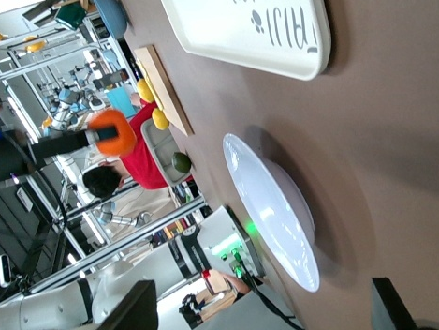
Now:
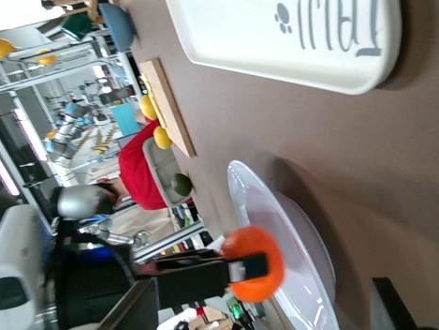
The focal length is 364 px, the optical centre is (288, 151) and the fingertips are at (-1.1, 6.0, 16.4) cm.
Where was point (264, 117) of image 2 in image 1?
[249, 97]
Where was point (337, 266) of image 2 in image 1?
[314, 215]
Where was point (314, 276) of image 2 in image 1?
[297, 225]
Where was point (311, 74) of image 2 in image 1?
[279, 64]
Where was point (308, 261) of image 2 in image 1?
[292, 214]
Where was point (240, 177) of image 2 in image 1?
[233, 148]
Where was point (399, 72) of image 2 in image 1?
[333, 63]
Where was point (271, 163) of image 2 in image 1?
[258, 134]
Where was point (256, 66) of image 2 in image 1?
[240, 57]
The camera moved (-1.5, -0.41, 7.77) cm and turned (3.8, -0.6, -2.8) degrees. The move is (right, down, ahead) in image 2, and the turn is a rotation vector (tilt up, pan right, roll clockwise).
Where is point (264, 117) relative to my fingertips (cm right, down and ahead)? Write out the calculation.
In image 1: (249, 97)
Lens distortion: small
Corrected for the turn = (249, 97) rotated by (-3.8, 0.6, 2.8) degrees = (255, 120)
Disparity in x = 255 − 264 = -9 px, too small to triangulate
Depth by eye ≈ 34.5 cm
Right of the camera = (x − centre x) × depth ÷ focal length = (264 − 288) × 34.5 ÷ 364 = -2.3 cm
Down from the camera = (y − centre y) × depth ÷ focal length = (117 − 151) × 34.5 ÷ 364 = -3.2 cm
Offset = (right, down, depth) − fingertips = (-2.3, -3.2, 34.5) − (-1.1, 6.0, 16.4) = (-1.2, -9.2, 18.1) cm
If I closed now, would that point be between the fingertips? no
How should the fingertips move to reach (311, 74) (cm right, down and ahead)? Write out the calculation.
In image 1: (279, 64)
Lens distortion: small
Corrected for the turn = (279, 64) rotated by (-3.8, 0.6, 2.8) degrees = (287, 89)
Disparity in x = 287 − 311 = -24 px
Pixels from centre = 287 − 288 = -1 px
Depth = (focal length × move right − pixels from centre × move ahead) ÷ disparity = (364 × (-1.5) − (-1) × 7.77) ÷ (-24) = (-546 − (-7.77)) ÷ (-24) = -538.23 ÷ (-24) = 22.4 cm
Right of the camera = (x − centre x) × depth ÷ focal length = (311 − 288) × 22.4 ÷ 364 = 1.4 cm
Down from the camera = (y − centre y) × depth ÷ focal length = (74 − 151) × 22.4 ÷ 364 = -4.7 cm
Offset = (right, down, depth) − fingertips = (1.4, -4.7, 22.4) − (-1.1, 6.0, 16.4) = (2.5, -10.7, 6.0) cm
If I closed now, would that point be between the fingertips? no
